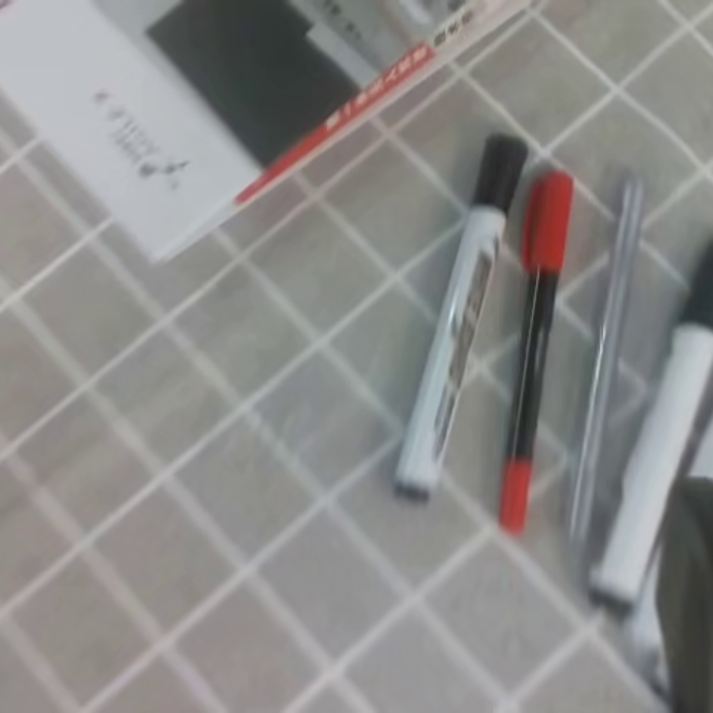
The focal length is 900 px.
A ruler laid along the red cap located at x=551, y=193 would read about 3.7 centimetres.
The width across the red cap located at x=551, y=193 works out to 1.6 centimetres.
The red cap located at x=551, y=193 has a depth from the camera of 32.4 centimetres.
